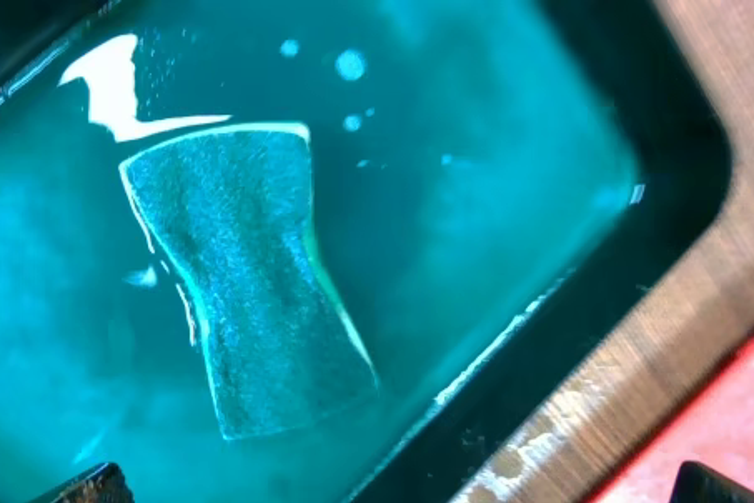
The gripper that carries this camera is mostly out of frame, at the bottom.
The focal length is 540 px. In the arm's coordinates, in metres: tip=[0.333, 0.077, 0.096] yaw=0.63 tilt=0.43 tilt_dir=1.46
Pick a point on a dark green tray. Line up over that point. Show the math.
Dark green tray: pixel (410, 450)
Where the gripper would land: (328, 381)
Error right in the picture ~ 0.035 m
Error up in the picture ~ -0.038 m
Picture right, in the arm's axes = (cos(yaw), sin(yaw)) = (cos(0.63), sin(0.63)) = (0.808, 0.589)
Picture up, in the arm's axes = (-sin(yaw), cos(yaw)) = (-0.589, 0.808)
Move = error right * picture right + error up * picture up = 0.035 * (0.808, 0.589) + (-0.038) * (-0.589, 0.808) = (0.051, -0.010) m
New position = tip + move = (0.333, 0.077) + (0.051, -0.010) = (0.384, 0.067) m
Distance to move = sqrt(0.051**2 + (-0.010)**2) = 0.052 m
Already lined up (within 0.02 m)? 0.052 >= 0.02, so no
